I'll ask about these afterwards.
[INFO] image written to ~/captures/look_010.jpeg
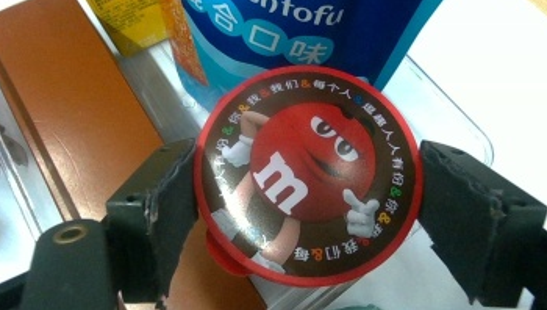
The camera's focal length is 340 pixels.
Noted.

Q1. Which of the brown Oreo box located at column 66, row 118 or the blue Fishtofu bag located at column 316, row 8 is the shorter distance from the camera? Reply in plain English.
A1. The blue Fishtofu bag is nearer the lens.

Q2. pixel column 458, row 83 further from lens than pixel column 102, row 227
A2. Yes

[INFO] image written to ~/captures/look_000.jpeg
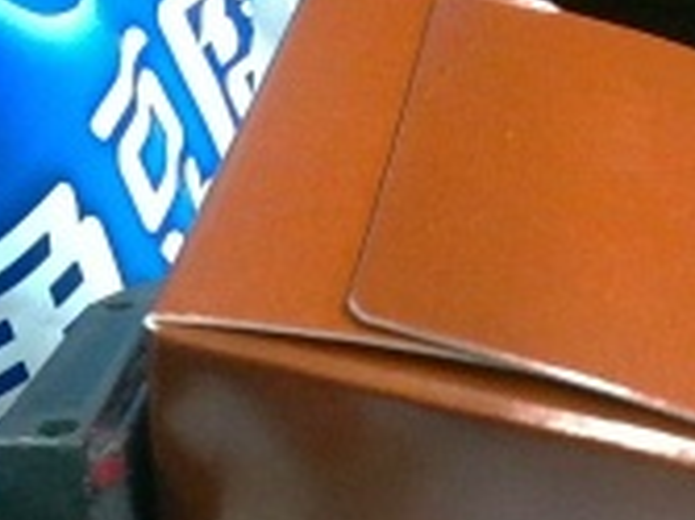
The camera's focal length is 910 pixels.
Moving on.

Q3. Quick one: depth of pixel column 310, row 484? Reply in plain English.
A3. The camera is 7.4cm from pixel column 310, row 484.

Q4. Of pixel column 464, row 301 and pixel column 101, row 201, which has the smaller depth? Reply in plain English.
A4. It looks like pixel column 464, row 301 is nearer.

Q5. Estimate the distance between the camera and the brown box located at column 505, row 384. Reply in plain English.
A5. Its depth is about 6.9cm.

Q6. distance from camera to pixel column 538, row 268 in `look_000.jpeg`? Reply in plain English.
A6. That's 7.7cm.

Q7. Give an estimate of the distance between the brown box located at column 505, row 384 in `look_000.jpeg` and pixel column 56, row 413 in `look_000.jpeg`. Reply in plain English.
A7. Somewhere around 3.7cm.

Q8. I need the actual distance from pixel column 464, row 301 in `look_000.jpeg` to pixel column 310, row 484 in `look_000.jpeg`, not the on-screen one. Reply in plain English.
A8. Best guess: 2.0cm.

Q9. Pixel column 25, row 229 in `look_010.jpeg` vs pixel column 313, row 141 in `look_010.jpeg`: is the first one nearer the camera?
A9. No

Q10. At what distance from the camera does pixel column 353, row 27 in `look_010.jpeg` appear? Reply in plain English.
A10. Its depth is about 10.1cm.

